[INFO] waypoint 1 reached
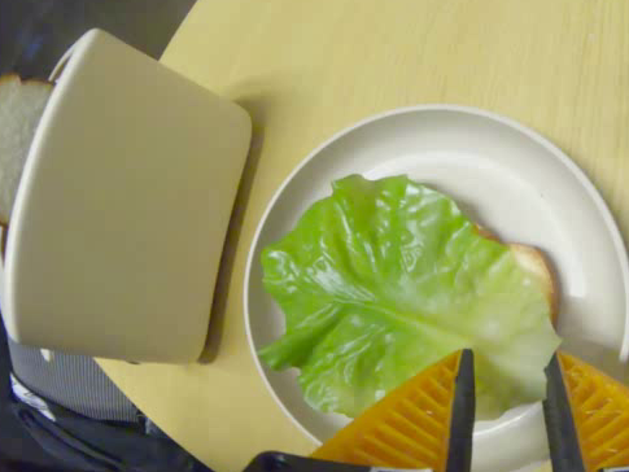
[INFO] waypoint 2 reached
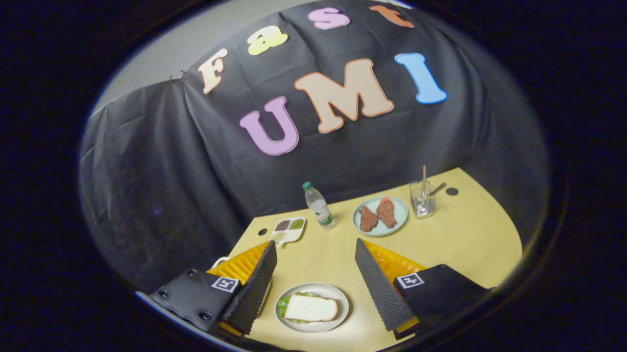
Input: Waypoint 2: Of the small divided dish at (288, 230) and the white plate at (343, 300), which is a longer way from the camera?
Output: small divided dish
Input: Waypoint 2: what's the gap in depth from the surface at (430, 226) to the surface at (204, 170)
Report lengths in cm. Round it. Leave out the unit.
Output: 35
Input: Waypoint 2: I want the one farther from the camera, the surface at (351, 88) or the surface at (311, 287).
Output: surface at (351, 88)
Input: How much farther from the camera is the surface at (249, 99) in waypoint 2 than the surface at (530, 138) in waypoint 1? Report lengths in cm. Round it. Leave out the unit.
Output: 50
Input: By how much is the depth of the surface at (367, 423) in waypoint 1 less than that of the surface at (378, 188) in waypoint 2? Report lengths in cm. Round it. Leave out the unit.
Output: 67
